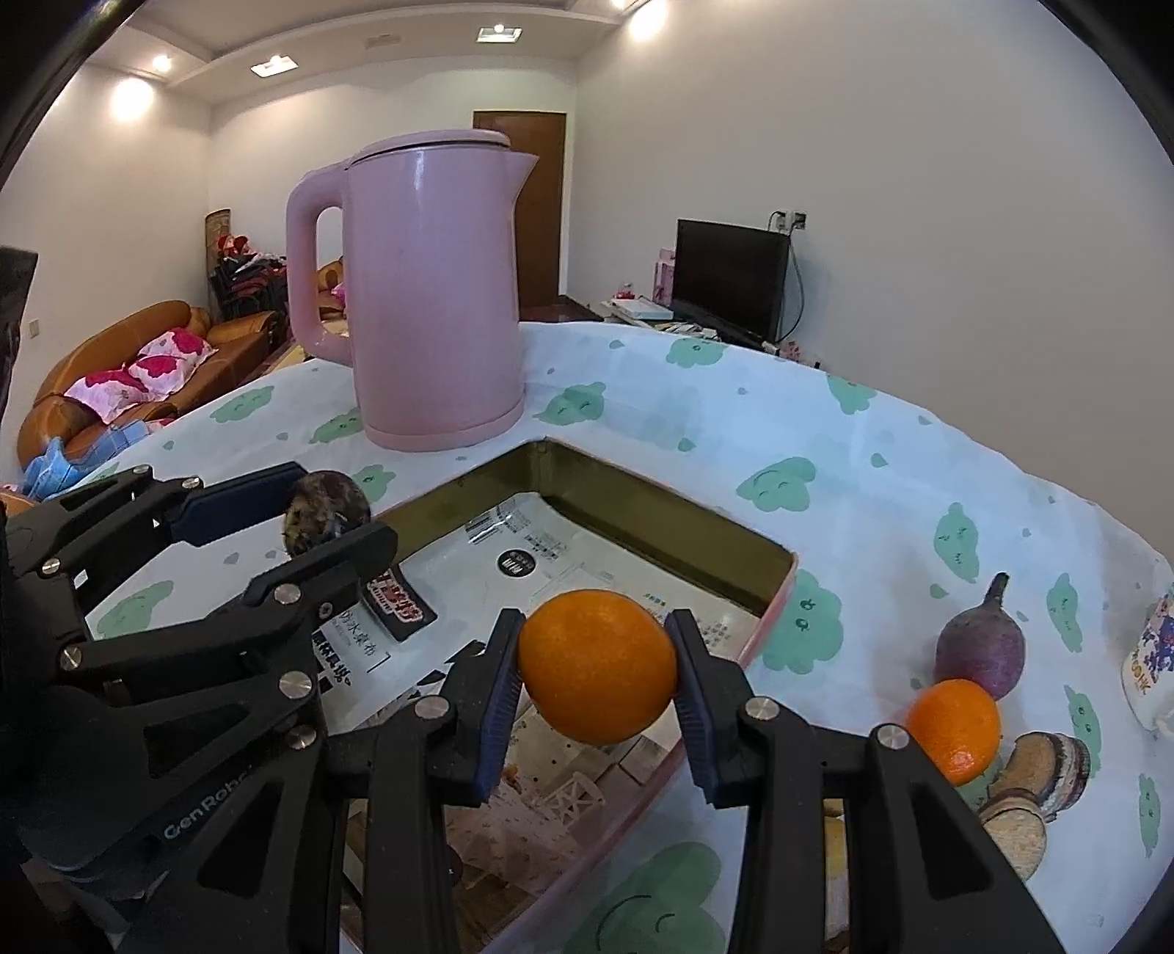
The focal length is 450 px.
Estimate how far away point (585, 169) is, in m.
3.057
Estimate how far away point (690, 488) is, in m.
0.291
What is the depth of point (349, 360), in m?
0.308
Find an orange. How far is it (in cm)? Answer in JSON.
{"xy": [596, 664], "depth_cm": 9.3}
